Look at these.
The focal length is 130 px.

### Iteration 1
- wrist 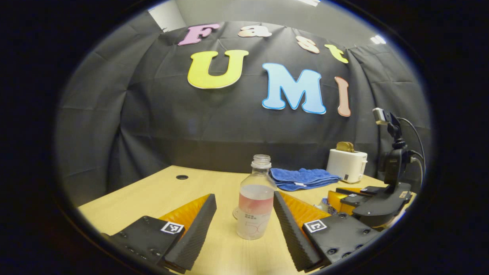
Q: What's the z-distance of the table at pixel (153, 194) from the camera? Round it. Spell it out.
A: twelve inches
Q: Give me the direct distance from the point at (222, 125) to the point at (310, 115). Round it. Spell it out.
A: nineteen inches
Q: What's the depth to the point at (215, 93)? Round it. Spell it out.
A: twenty-four inches
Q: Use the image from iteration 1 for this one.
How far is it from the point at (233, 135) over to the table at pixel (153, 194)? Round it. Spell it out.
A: eighteen inches

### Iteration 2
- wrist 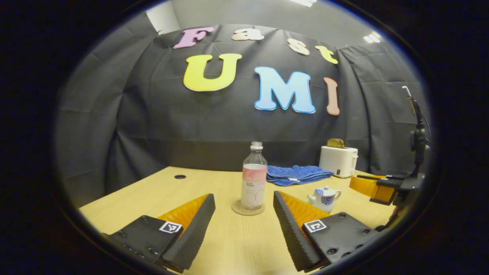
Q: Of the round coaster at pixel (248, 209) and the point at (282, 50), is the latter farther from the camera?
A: yes
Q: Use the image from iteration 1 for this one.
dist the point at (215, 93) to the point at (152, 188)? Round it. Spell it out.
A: twenty-three inches
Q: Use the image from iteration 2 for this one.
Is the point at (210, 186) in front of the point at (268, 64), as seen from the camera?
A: yes
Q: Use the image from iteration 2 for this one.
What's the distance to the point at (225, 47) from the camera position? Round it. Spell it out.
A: twenty-six inches
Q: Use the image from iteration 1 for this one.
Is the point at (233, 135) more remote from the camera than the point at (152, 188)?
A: yes
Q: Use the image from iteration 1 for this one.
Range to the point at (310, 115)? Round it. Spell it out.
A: twenty-five inches
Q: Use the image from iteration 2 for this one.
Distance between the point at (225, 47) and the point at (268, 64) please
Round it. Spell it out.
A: fourteen inches
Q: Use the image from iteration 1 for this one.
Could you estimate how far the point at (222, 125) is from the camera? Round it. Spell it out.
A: twenty-four inches
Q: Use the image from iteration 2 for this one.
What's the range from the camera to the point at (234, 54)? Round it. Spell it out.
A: twenty-seven inches
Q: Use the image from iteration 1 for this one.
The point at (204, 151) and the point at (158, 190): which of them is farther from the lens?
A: the point at (204, 151)
